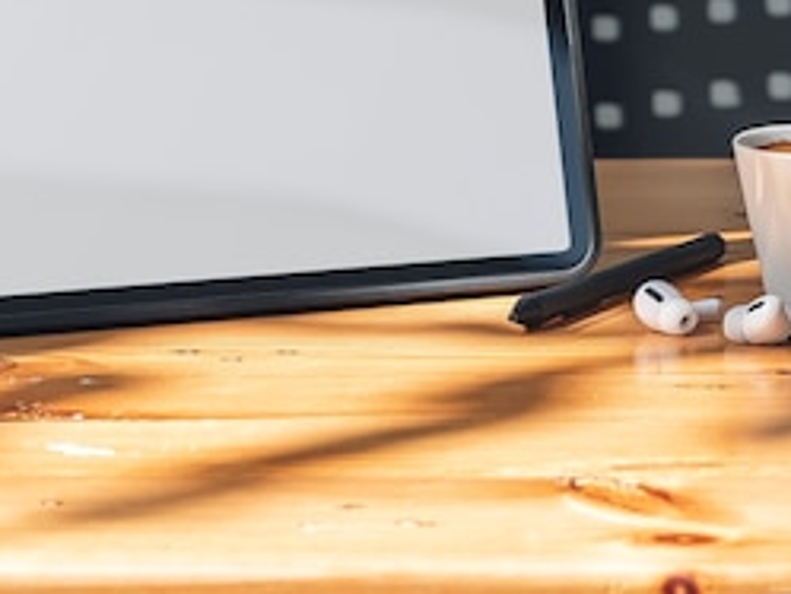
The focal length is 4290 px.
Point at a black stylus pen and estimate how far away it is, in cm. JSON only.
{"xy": [614, 281], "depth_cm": 154.5}
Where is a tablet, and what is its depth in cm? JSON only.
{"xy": [214, 46], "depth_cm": 156.4}
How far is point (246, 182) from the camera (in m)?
1.56
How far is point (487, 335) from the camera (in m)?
1.51
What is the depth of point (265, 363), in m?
1.47
